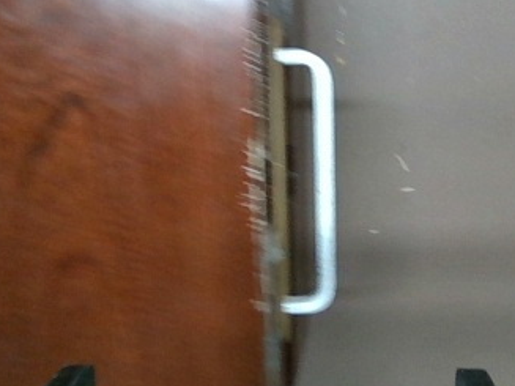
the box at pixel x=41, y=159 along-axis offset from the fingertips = 0.174 meters.
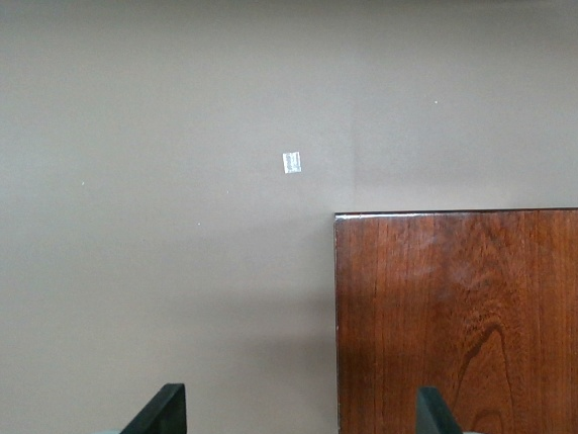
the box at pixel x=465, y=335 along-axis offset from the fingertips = 0.221 meters.
